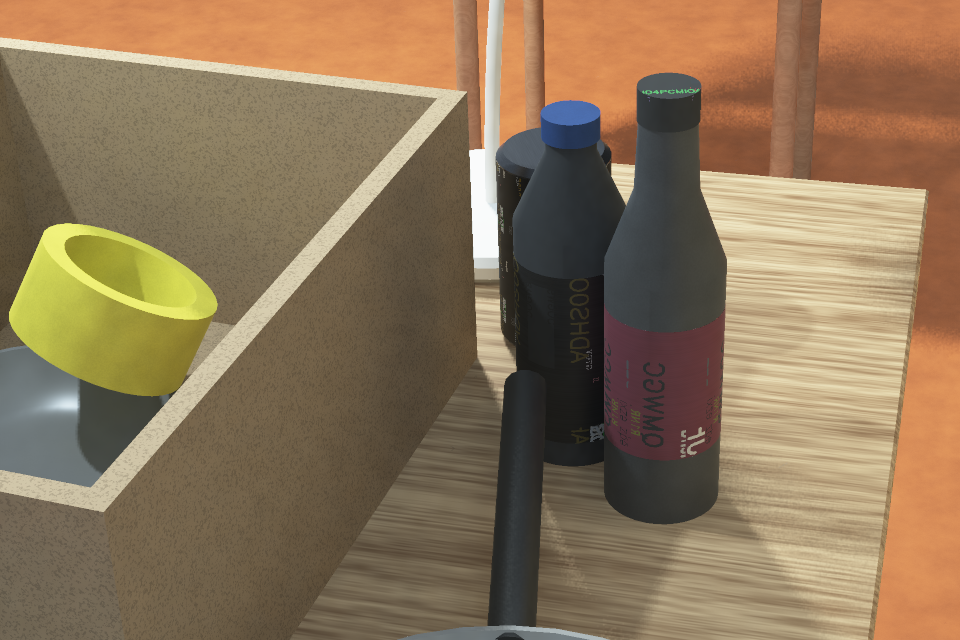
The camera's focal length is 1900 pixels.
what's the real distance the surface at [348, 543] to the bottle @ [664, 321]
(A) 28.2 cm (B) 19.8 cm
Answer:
B
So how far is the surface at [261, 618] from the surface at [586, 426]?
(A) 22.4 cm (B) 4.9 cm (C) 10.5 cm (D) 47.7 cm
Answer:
A
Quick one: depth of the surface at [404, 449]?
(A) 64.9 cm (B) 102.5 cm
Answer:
B
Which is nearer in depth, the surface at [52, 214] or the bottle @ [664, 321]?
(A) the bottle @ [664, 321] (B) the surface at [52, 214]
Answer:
A
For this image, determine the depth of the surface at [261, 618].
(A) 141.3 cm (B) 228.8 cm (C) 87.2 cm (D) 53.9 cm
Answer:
C
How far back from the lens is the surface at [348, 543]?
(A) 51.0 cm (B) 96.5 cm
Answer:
B
